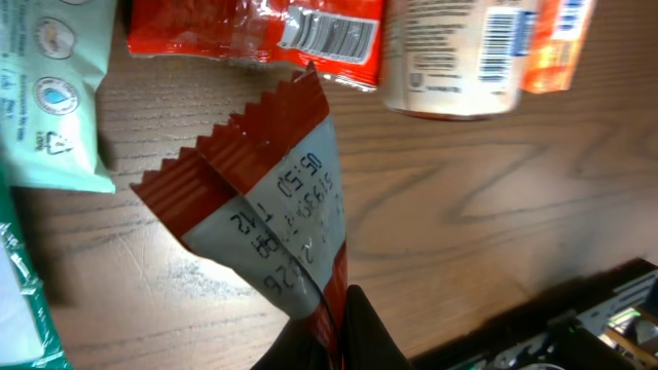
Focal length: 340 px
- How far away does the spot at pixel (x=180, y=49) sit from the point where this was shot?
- That's 0.136 meters.
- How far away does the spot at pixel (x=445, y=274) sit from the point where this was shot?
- That's 0.289 meters.
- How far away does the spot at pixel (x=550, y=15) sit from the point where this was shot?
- That's 0.156 meters.
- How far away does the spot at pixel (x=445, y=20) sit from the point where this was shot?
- That's 0.129 meters.
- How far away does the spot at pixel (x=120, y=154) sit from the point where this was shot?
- That's 0.153 meters.
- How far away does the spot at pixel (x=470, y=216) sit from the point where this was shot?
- That's 0.271 meters.
